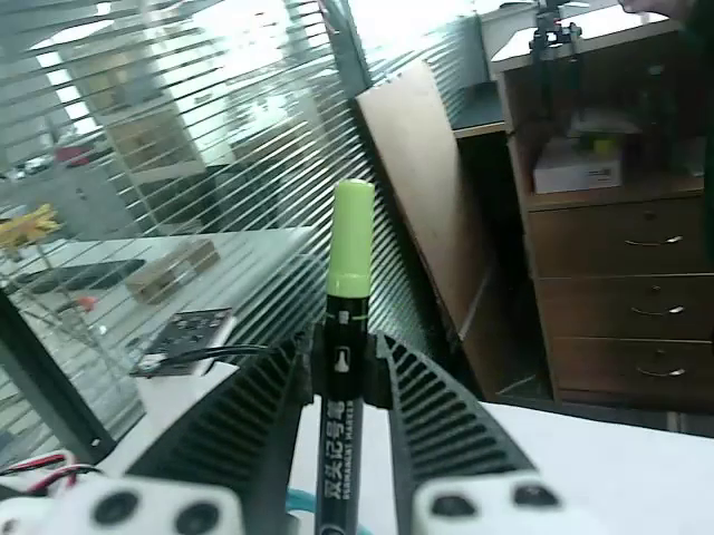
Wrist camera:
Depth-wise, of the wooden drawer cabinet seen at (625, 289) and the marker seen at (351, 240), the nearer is the marker.
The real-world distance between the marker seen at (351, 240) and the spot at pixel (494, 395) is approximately 1436 millimetres.
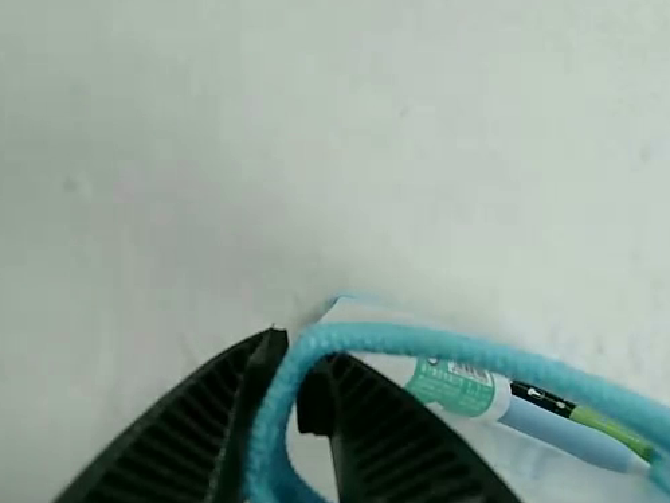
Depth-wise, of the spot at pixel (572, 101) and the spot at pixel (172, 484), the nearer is the spot at pixel (172, 484).
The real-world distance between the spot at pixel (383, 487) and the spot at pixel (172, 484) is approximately 31 millimetres.
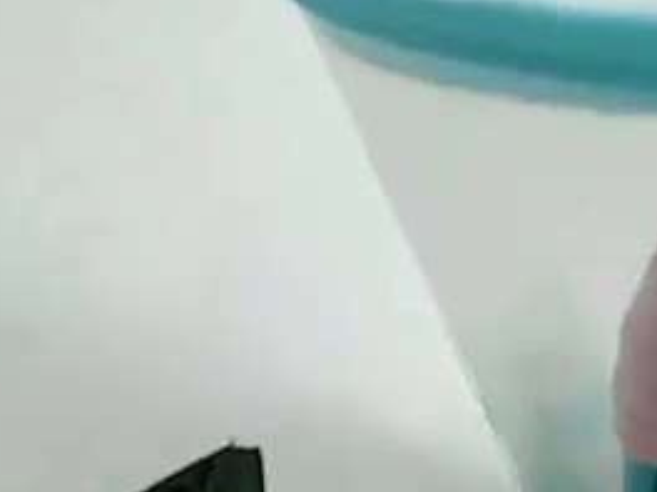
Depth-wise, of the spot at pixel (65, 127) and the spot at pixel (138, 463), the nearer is the spot at pixel (138, 463).
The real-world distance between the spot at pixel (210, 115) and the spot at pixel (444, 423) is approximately 128 millimetres.
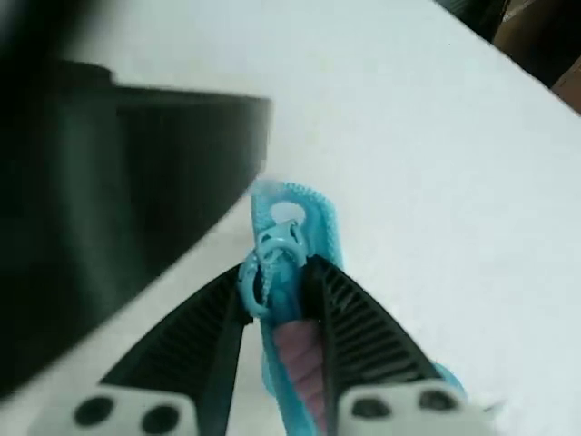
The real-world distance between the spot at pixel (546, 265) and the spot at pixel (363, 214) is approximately 130 millimetres.
